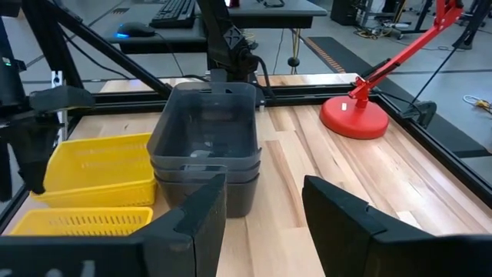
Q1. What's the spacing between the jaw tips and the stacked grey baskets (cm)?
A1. 38.9 centimetres

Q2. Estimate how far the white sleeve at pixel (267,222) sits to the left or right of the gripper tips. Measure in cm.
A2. White sleeve not found

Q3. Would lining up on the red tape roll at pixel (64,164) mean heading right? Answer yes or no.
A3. No red tape roll in view

